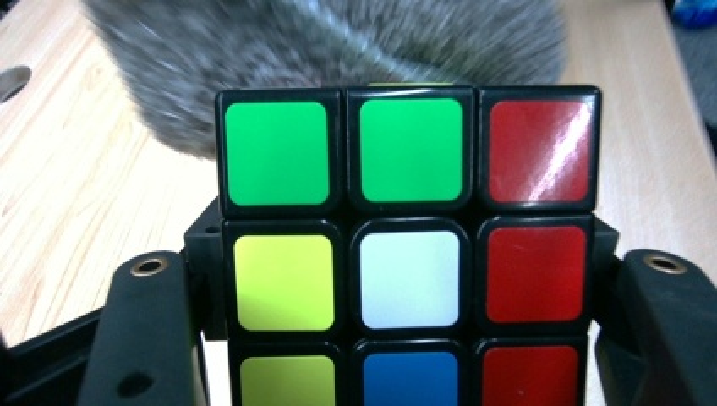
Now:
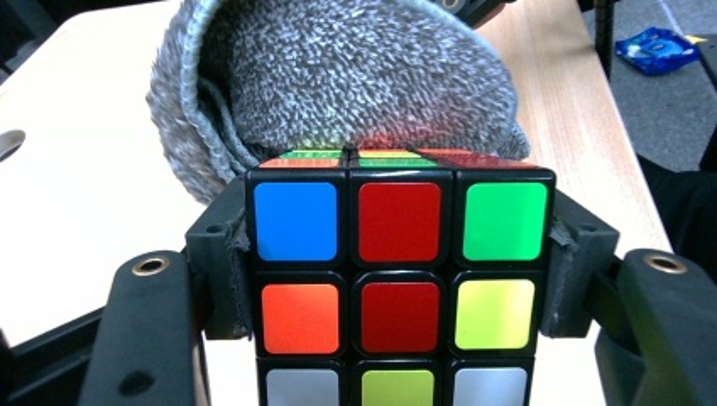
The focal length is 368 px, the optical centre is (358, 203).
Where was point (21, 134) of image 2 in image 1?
[26, 71]
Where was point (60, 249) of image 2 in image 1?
[72, 191]
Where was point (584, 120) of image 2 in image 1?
[637, 62]
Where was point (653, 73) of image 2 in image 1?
[693, 27]
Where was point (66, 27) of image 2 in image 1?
out of view
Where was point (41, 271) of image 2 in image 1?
[55, 212]
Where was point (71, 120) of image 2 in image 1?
[76, 59]
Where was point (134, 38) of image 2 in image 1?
out of view
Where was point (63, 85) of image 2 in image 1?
[65, 21]
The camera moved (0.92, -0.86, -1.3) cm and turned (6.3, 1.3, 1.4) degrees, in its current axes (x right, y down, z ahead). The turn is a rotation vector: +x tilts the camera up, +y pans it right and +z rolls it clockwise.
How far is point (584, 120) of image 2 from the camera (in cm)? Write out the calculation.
Same point in image 1: (637, 62)
Lens distortion: small
Corrected for the turn = (637, 62) rotated by (-6.3, -1.3, -1.4) degrees = (612, 102)
Parallax in x = 612 − 584 = 28 px
Pixels from centre = 612 − 358 = 254 px
Depth = (focal length × move right − pixels from centre × move ahead) / parallax = (368 × 0.92 − 254 × (-1.3)) / 28 = (338.56 − (-330.2)) / 28 = 668.76 / 28 = 23.9 cm
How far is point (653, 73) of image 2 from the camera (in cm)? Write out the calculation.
Same point in image 1: (693, 27)
Lens distortion: small
Corrected for the turn = (693, 27) rotated by (-6.3, -1.3, -1.4) degrees = (660, 70)
Parallax in x = 660 − 653 = 7 px, too small to triangulate
Depth by eye ≈ 125.0 cm
